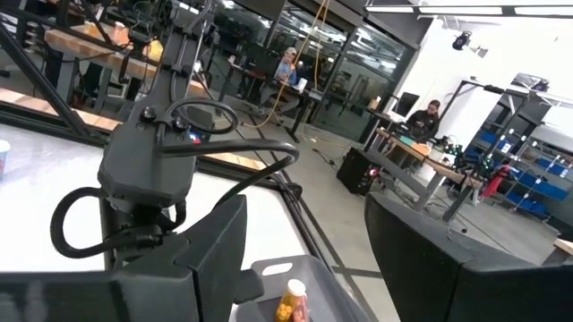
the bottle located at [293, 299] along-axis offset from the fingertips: 24 cm.
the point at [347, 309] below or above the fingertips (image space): Below.
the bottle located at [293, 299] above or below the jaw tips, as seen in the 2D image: Below.
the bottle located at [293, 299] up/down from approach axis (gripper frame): 29 cm down.
